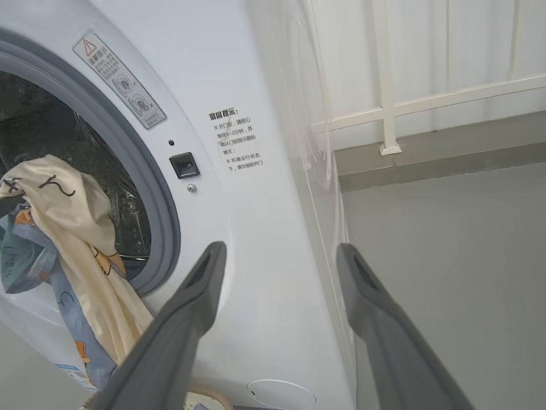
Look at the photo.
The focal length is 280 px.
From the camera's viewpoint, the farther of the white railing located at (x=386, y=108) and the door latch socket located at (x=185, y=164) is the white railing.
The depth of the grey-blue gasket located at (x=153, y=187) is 26 cm.
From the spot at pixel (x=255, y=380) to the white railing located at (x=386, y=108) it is 86 cm.
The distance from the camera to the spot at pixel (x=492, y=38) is 79 cm.
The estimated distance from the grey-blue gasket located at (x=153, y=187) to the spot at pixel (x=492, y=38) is 103 cm.
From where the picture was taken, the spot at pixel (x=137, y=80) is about 21 cm away.
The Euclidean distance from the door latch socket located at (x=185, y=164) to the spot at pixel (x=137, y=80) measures 7 cm.
